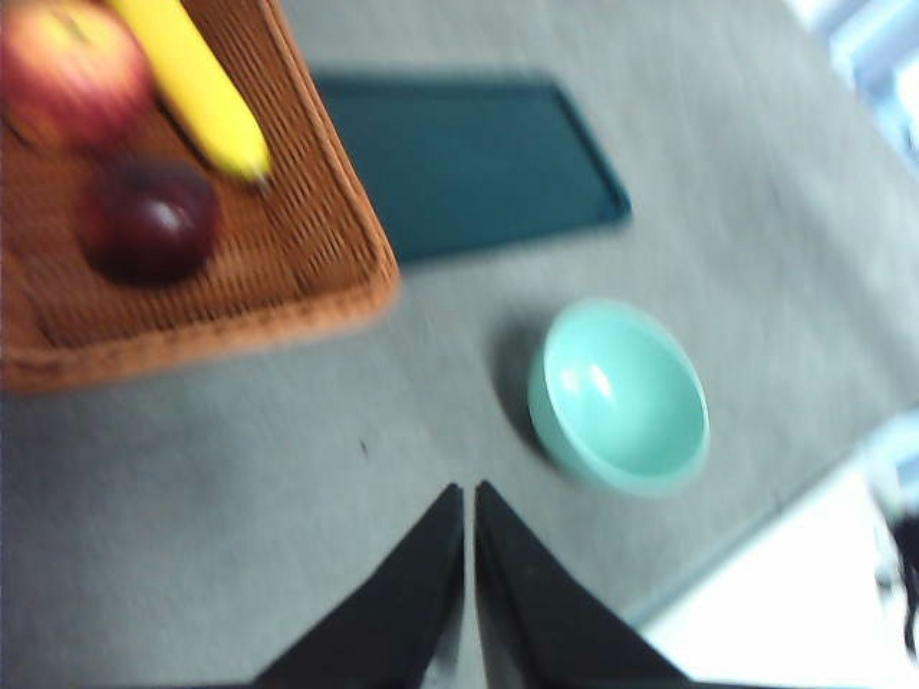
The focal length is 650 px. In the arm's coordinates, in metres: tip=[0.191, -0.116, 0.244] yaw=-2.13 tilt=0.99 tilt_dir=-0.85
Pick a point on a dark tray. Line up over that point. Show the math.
Dark tray: at (461, 158)
Going straight down, the gripper lands at: (275, 660)
Gap right in the image: about 0.081 m
Gap up in the image: about 0.348 m
Image right, in the arm's axes = (cos(yaw), sin(yaw)) = (cos(-2.13), sin(-2.13)) = (-0.531, -0.848)
Image up, in the arm's axes = (-sin(yaw), cos(yaw)) = (0.848, -0.531)
Move = gap right * image right + gap up * image up = 0.081 * (-0.531, -0.848) + 0.348 * (0.848, -0.531) = (0.252, -0.253) m
Goal = tip + move = (0.191, -0.116) + (0.252, -0.253) = (0.443, -0.369) m
Length of the move = sqrt(0.252^2 + (-0.253)^2) = 0.357 m
Lined up before the move (within 0.02 m)? 0.357 >= 0.02, so no
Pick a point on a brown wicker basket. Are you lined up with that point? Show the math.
Brown wicker basket: at (300, 272)
Going straight down, the gripper lands at: (275, 660)
Gap right in the image: about -0.021 m, ignoring height (the point only appears right of the landing spot because of the viewpoint)
Gap up in the image: about 0.200 m
Image right, in the arm's axes = (cos(yaw), sin(yaw)) = (cos(-2.13), sin(-2.13)) = (-0.531, -0.848)
Image up, in the arm's axes = (-sin(yaw), cos(yaw)) = (0.848, -0.531)
Move = gap right * image right + gap up * image up = -0.021 * (-0.531, -0.848) + 0.200 * (0.848, -0.531) = (0.181, -0.088) m
Goal = tip + move = (0.191, -0.116) + (0.181, -0.088) = (0.372, -0.204) m
Length of the move = sqrt(0.181^2 + (-0.088)^2) = 0.201 m
Lined up (within 0.02 m)? 0.201 >= 0.02, so no
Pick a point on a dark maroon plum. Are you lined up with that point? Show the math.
Dark maroon plum: at (147, 223)
Going straight down, the gripper lands at: (275, 660)
Gap right in the image: about -0.095 m
Gap up in the image: about 0.163 m
Image right, in the arm's axes = (cos(yaw), sin(yaw)) = (cos(-2.13), sin(-2.13)) = (-0.531, -0.848)
Image up, in the arm's axes = (-sin(yaw), cos(yaw)) = (0.848, -0.531)
Move = gap right * image right + gap up * image up = -0.095 * (-0.531, -0.848) + 0.163 * (0.848, -0.531) = (0.189, -0.006) m
Goal = tip + move = (0.191, -0.116) + (0.189, -0.006) = (0.380, -0.122) m
Length of the move = sqrt(0.189^2 + (-0.006)^2) = 0.189 m
Lined up (within 0.02 m)? 0.189 >= 0.02, so no
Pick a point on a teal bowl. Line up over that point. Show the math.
Teal bowl: at (623, 395)
Going straight down, the gripper lands at: (275, 660)
Gap right in the image: about 0.209 m
Gap up in the image: about 0.175 m
Image right, in the arm's axes = (cos(yaw), sin(yaw)) = (cos(-2.13), sin(-2.13)) = (-0.531, -0.848)
Image up, in the arm's axes = (-sin(yaw), cos(yaw)) = (0.848, -0.531)
Move = gap right * image right + gap up * image up = 0.209 * (-0.531, -0.848) + 0.175 * (0.848, -0.531) = (0.037, -0.270) m
Goal = tip + move = (0.191, -0.116) + (0.037, -0.270) = (0.228, -0.386) m
Length of the move = sqrt(0.037^2 + (-0.270)^2) = 0.273 m
Lined up before the move (within 0.02 m)? 0.273 >= 0.02, so no
